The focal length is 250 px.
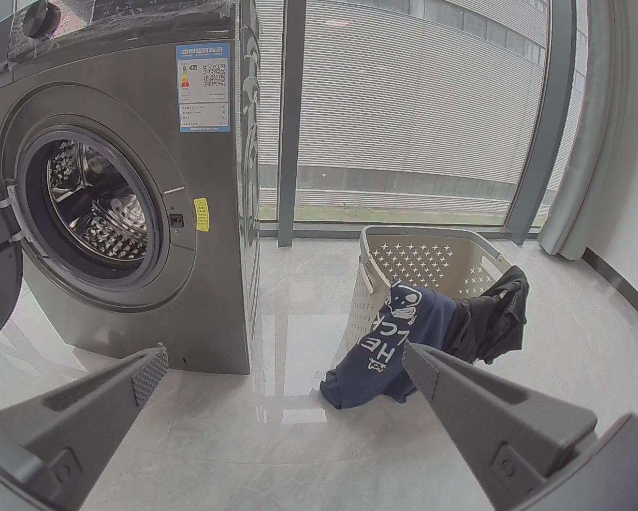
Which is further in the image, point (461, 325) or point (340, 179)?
point (340, 179)

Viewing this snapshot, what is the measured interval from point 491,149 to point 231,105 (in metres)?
1.502

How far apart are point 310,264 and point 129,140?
2.840ft

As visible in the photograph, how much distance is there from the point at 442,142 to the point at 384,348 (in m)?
1.116

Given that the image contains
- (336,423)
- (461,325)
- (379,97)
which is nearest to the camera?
(461,325)

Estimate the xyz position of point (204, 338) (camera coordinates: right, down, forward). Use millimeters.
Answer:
(-245, 189, 508)

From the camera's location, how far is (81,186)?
1.715ft

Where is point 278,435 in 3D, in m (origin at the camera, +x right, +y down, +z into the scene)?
(-0.081, 0.424, 0.523)

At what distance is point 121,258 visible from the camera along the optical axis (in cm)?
46.1

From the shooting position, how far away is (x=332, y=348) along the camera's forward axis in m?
0.750

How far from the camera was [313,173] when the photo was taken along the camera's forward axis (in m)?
1.145

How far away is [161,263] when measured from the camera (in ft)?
1.281

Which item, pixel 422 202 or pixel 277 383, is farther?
pixel 422 202

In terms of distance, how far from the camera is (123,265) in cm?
44.8

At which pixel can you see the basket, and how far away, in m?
[436, 259], 0.735 m

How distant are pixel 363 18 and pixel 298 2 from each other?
33.1cm

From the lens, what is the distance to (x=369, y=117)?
102.9 centimetres

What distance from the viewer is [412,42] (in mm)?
849

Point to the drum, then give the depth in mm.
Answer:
[96,206], 552 mm
